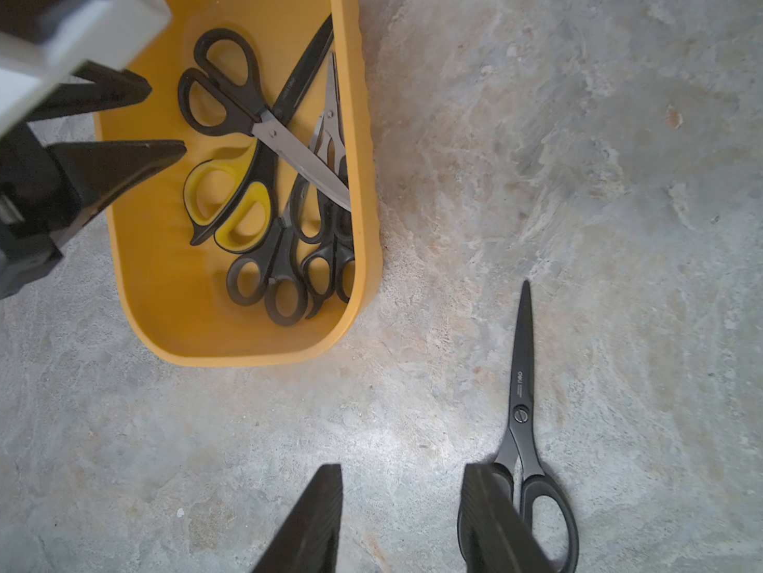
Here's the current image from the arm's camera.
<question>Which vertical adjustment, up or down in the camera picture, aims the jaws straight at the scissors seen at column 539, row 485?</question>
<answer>down</answer>
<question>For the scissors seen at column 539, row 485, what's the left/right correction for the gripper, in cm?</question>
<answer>8.2 cm right</answer>
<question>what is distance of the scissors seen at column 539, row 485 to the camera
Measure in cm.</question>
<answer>21.2 cm</answer>
